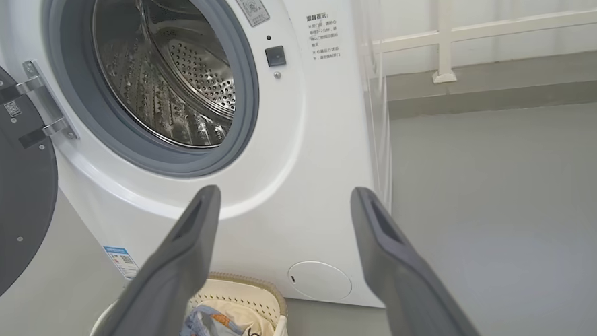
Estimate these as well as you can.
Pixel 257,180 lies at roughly 19.5 inches from the camera.
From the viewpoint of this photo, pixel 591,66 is 40.9 inches away.
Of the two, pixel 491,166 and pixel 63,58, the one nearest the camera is pixel 63,58.
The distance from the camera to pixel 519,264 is 24.3 inches.
